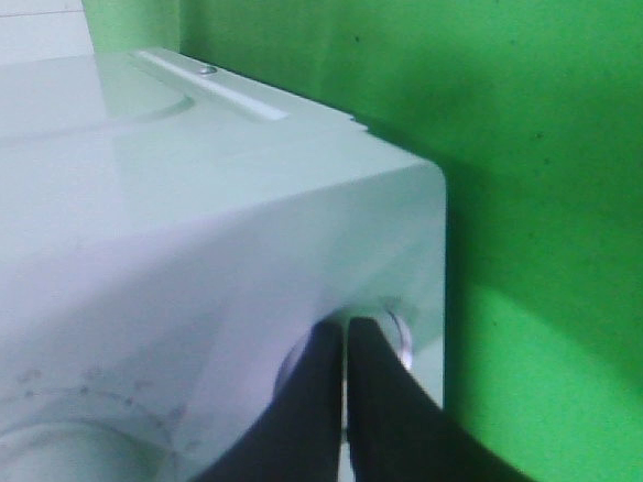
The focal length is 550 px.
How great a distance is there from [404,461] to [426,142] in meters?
0.10

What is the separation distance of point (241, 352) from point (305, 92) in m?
0.12

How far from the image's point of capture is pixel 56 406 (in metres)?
0.10

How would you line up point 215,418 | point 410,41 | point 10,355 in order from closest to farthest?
point 10,355, point 215,418, point 410,41

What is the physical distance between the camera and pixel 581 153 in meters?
0.10

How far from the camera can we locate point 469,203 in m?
0.14

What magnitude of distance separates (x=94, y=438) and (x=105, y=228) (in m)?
0.04

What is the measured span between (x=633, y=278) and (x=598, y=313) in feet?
0.04

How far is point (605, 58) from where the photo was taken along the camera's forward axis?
9.8 centimetres

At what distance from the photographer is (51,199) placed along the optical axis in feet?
0.35

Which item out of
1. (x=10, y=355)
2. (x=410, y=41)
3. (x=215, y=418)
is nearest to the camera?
(x=10, y=355)

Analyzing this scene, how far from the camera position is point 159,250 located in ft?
0.31

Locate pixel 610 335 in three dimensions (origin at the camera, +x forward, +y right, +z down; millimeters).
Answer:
(109, 57, 19)

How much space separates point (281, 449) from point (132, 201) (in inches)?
2.22

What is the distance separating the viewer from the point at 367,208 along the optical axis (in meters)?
0.11

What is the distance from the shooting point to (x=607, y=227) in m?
0.10

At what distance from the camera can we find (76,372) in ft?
0.31

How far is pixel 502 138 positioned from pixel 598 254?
33 mm

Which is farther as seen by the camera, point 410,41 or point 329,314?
point 410,41

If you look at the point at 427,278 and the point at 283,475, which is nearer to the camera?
the point at 283,475

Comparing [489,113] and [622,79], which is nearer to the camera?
[622,79]

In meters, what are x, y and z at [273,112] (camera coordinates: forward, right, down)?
(0.165, -0.014, -0.039)

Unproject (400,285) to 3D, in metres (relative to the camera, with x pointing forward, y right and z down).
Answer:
(0.124, 0.018, 0.010)
